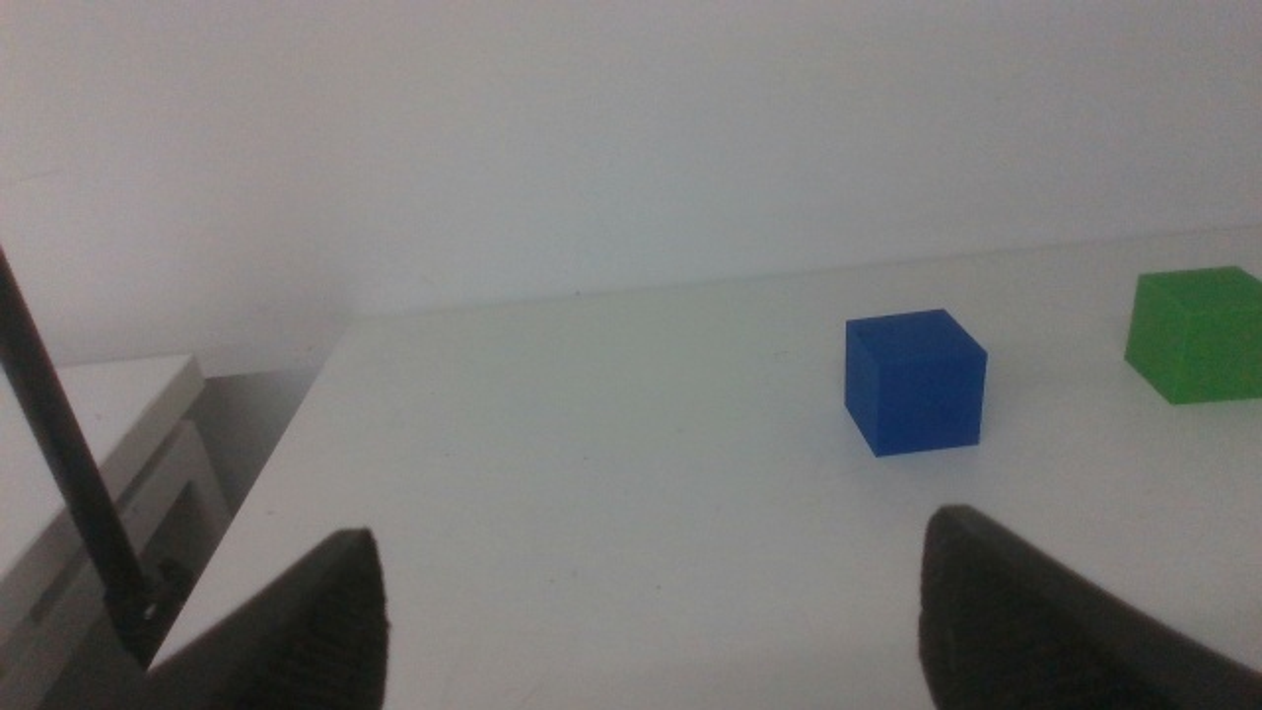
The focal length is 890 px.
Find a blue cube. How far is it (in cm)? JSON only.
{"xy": [917, 381], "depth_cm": 42.1}
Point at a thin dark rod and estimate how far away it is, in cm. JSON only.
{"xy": [70, 464], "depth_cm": 43.2}
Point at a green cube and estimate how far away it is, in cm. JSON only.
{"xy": [1197, 334], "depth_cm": 43.9}
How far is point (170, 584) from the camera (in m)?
0.460
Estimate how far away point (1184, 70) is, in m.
0.585
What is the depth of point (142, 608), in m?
0.445
